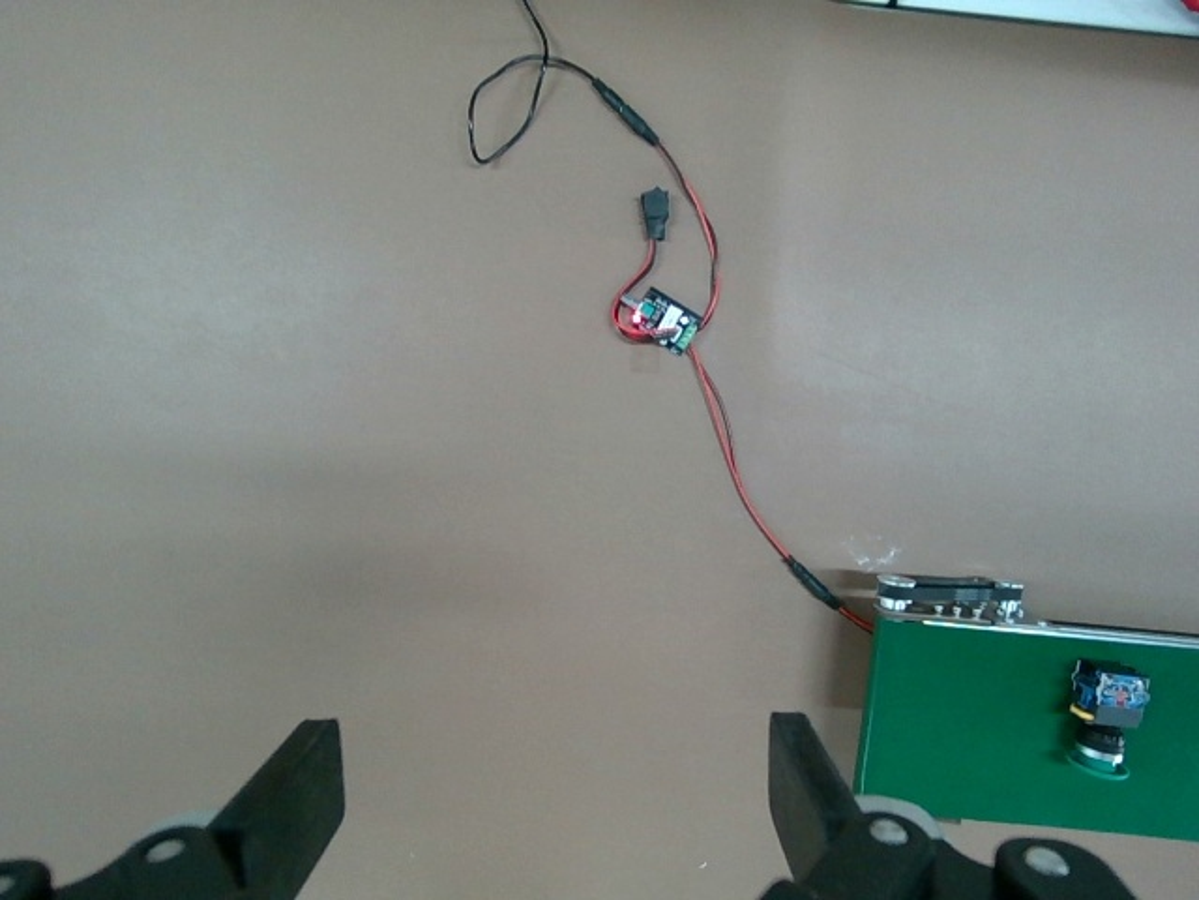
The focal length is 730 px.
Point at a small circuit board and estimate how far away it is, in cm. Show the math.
Position in the image: (660, 317)
Edge pixels: (629, 298), (692, 338)
Apparent size = sqrt((692 - 629)^2 + (338 - 298)^2) = 75 px
Physical size ≈ 5.9 cm
Depth = focal length * physical size / apparent size = 730 * 5.9 / 75 = 57.4 cm
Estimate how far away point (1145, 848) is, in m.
0.62
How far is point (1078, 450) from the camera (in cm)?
58.5
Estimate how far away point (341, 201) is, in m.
0.57
